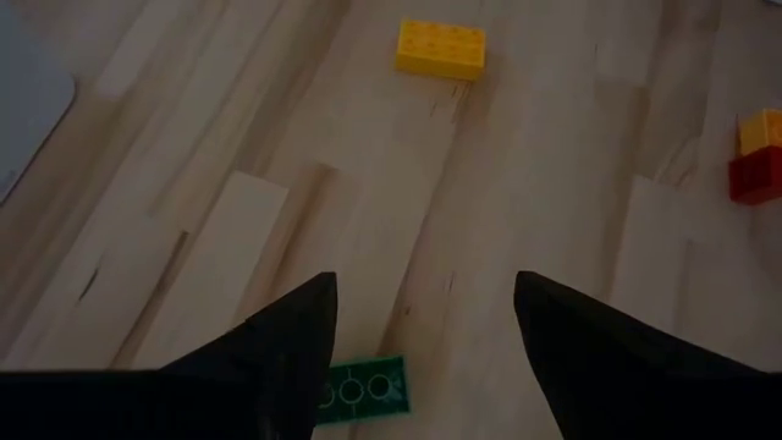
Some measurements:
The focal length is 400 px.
Am I, at my fingertips, closer than 6 centimeters to the green brick @ <361, 390>?
1) No 2) Yes
=> 1
